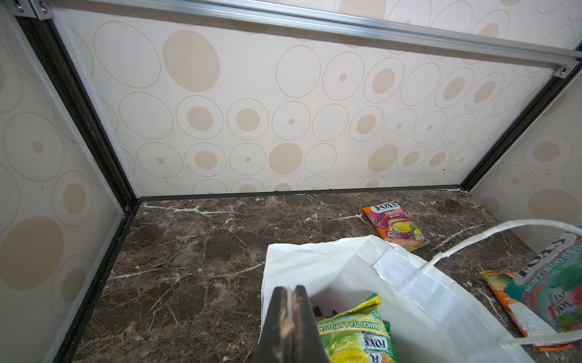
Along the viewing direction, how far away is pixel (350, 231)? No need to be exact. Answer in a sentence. Relative to the camera, pixel (350, 231) sits at a depth of 56 cm.
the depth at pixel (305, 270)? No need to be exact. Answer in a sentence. Relative to the camera, pixel (305, 270) sits at a depth of 24 cm.
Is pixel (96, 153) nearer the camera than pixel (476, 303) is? no
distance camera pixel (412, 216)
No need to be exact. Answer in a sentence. The z-distance from the camera to pixel (412, 216) is 64 cm.
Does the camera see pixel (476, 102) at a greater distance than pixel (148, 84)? yes
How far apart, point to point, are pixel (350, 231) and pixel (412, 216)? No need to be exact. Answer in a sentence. Between pixel (350, 231) and pixel (412, 216), the distance is 23 cm.
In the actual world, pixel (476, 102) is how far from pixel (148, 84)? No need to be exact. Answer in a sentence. The 3D distance between pixel (476, 102) and pixel (148, 84) comes to 87 cm.
